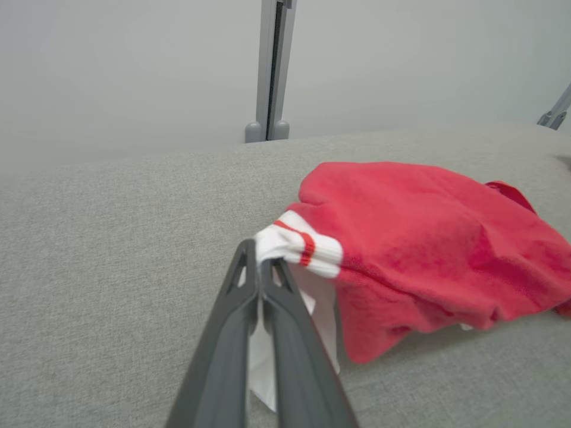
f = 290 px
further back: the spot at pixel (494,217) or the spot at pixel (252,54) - the spot at pixel (252,54)
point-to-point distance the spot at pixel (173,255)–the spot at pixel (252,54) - 524mm
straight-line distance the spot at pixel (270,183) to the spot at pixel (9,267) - 246mm
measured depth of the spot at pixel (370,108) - 798mm
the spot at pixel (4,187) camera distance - 295mm
